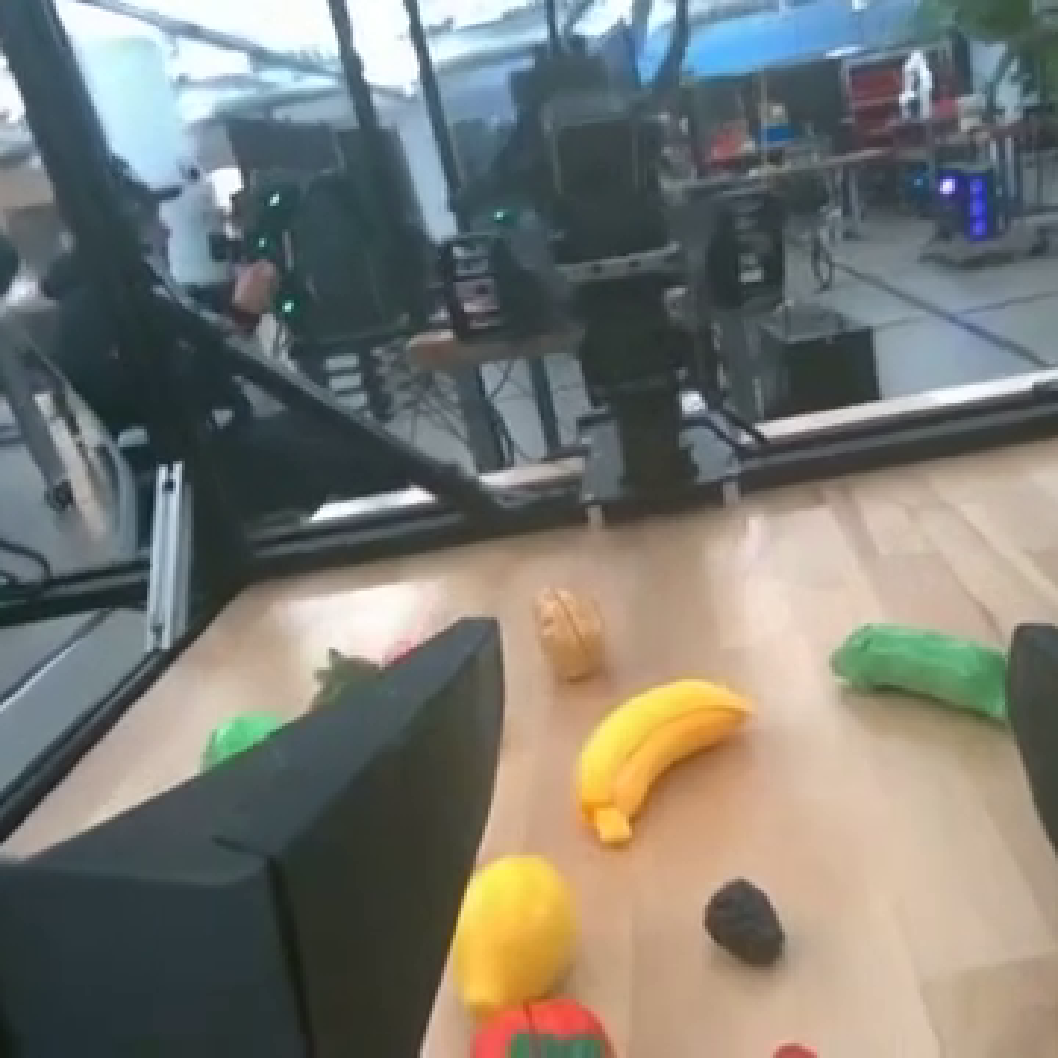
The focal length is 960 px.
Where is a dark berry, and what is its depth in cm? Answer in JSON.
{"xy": [739, 921], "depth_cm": 32.1}
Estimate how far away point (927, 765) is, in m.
0.409
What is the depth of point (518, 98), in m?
0.522
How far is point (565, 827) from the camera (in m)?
0.413
